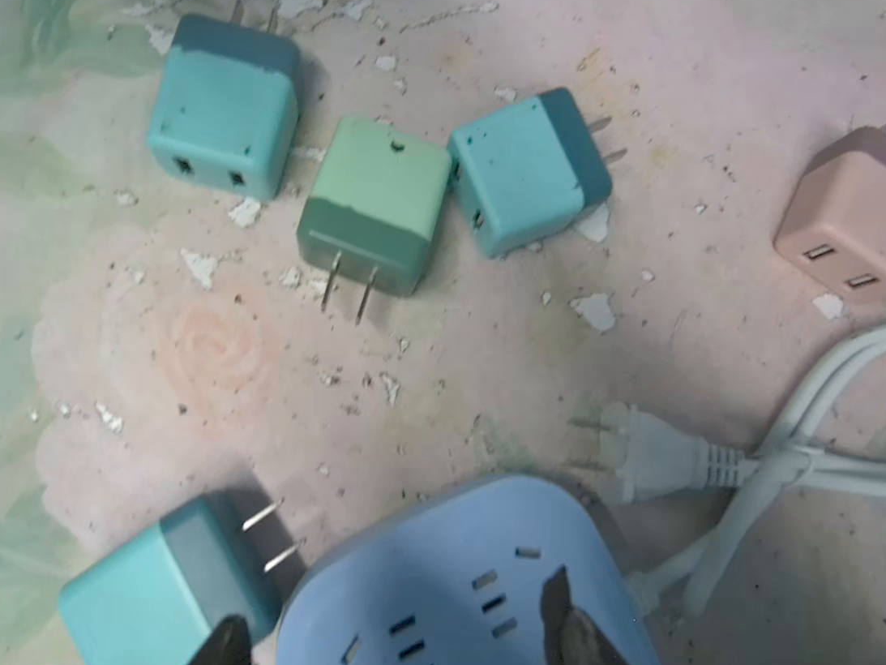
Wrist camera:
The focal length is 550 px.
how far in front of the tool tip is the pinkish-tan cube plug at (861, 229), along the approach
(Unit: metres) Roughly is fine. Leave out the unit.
0.12
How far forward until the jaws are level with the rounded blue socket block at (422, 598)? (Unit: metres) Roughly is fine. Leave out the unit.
0.04
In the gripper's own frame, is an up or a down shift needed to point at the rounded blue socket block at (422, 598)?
down
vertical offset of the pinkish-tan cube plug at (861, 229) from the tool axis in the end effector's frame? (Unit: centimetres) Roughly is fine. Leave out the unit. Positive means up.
+3
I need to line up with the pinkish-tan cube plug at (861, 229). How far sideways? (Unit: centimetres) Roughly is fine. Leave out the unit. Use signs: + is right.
+16
